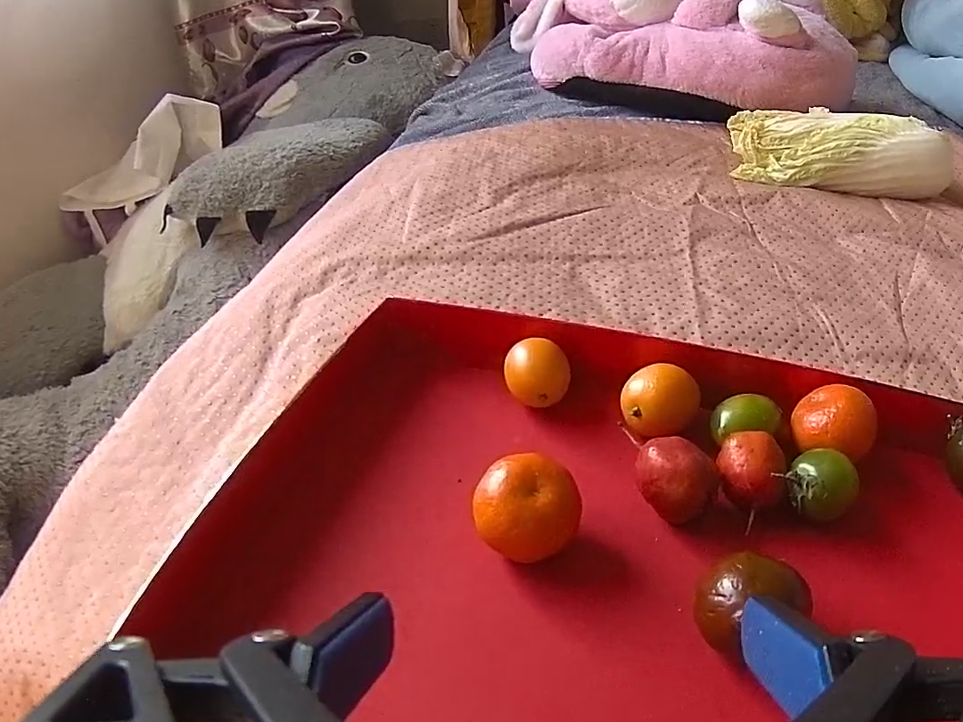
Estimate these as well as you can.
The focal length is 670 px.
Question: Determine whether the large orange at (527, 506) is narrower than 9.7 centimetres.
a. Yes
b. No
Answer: a

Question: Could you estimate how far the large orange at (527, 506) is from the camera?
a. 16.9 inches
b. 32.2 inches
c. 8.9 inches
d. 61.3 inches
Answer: c

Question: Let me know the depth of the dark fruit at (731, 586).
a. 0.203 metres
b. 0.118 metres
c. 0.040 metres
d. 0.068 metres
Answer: a

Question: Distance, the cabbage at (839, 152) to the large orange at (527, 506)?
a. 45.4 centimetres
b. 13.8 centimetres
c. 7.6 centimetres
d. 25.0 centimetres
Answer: a

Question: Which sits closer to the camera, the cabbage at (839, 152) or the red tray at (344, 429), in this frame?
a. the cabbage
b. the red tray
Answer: b

